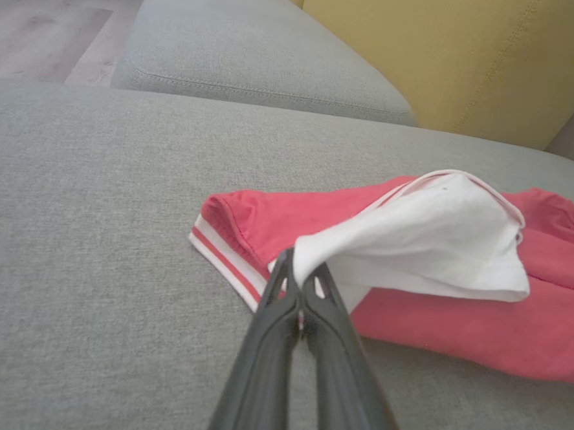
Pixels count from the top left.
- Tell me which of the point at (x=261, y=114) and the mustard-yellow back cushion at (x=466, y=49) sits nearer to the lens.
- The point at (x=261, y=114)
- Is the point at (x=292, y=229) further back in the scene than the point at (x=424, y=326)? Reply YES or NO.
- YES
- The point at (x=524, y=81): more than 30cm from the lens or not? Reply YES or NO.
- YES
- Which one is deeper in the image, the point at (x=371, y=48) or the point at (x=477, y=169)?
- The point at (x=371, y=48)
- Camera-to-point at (x=554, y=246) range?
- Around 18.1cm
- Based on this photo, what's the distance between the point at (x=371, y=48) and the mustard-yellow back cushion at (x=466, y=49)?
- Around 34.1cm
